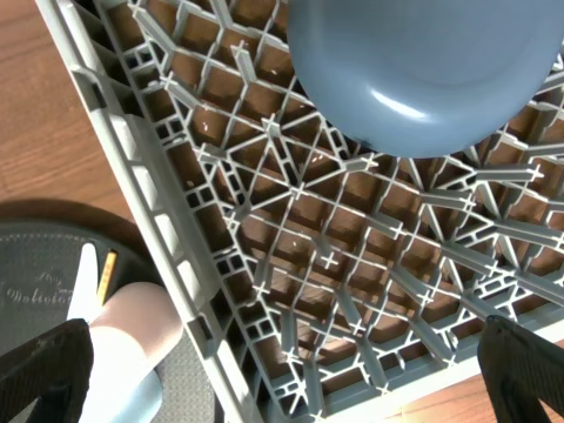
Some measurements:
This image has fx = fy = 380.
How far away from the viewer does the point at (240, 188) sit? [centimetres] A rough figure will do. Around 35 centimetres
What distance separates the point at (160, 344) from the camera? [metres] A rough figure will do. Around 0.31 metres
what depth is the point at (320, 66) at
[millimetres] Around 256 millimetres
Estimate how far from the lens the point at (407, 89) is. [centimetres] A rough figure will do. Around 25 centimetres
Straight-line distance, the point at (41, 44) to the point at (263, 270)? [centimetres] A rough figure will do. Around 29 centimetres
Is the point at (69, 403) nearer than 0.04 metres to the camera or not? No
